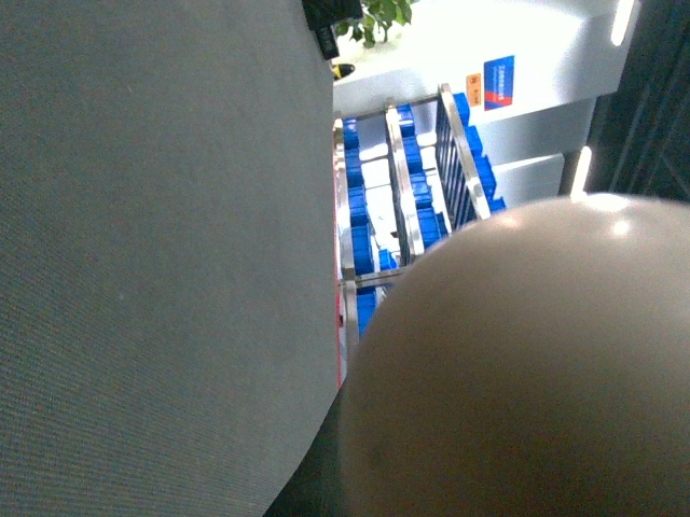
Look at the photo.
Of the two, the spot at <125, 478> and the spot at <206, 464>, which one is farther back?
the spot at <206, 464>
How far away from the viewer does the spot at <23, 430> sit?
18.8 cm
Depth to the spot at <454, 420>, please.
7.0 cm
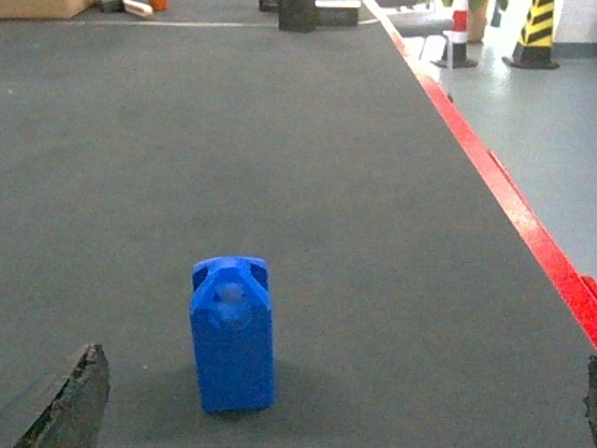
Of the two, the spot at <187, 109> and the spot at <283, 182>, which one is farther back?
the spot at <187, 109>
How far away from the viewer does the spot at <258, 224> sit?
56.9 cm
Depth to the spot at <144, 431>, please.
34.5 cm
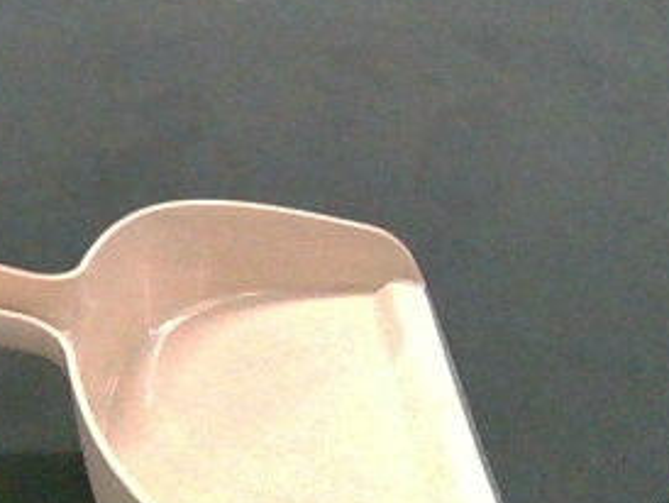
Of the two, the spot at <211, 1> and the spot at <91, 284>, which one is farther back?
the spot at <211, 1>
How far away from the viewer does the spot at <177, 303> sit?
45.2 cm
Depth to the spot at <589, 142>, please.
71.7 cm
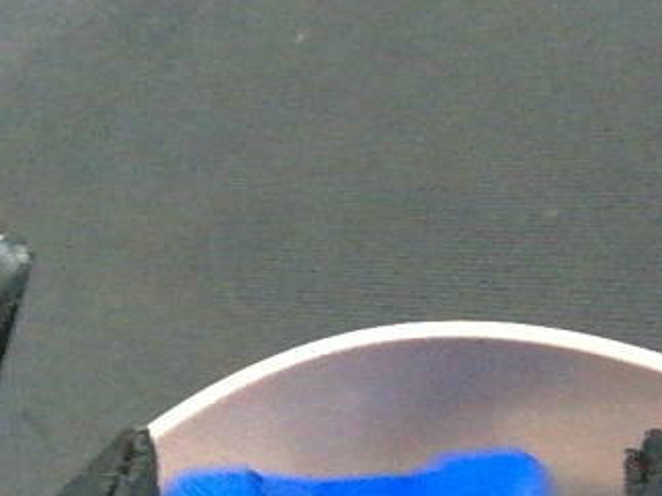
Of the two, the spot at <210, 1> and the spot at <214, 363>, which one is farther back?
the spot at <210, 1>
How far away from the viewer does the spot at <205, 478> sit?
10.5 cm
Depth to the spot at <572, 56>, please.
36.7 cm
